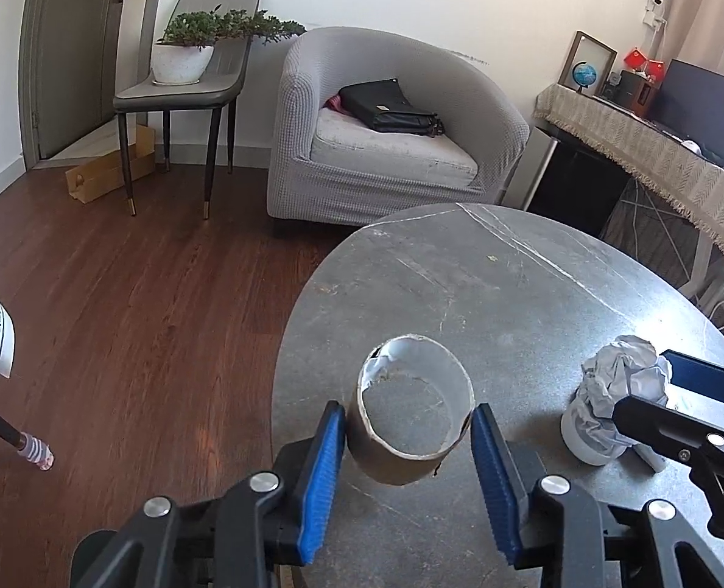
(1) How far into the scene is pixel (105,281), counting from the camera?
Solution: roughly 88.2cm
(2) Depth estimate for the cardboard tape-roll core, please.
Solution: roughly 15.7cm
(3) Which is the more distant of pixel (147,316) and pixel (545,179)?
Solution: pixel (545,179)
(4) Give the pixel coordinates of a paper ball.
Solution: (624,377)
